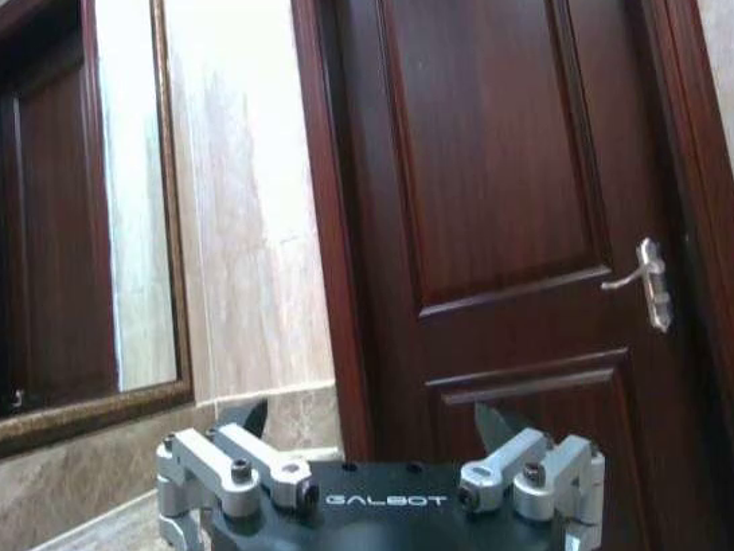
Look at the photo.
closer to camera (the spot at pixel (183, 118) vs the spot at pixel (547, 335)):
spot at pixel (547, 335)
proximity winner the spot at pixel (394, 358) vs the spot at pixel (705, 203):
spot at pixel (705, 203)
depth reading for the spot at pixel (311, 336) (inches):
43.4
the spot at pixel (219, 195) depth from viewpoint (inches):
48.4
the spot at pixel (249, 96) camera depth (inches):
47.5
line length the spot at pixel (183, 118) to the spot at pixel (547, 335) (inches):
42.9
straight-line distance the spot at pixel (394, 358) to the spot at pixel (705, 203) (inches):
26.7
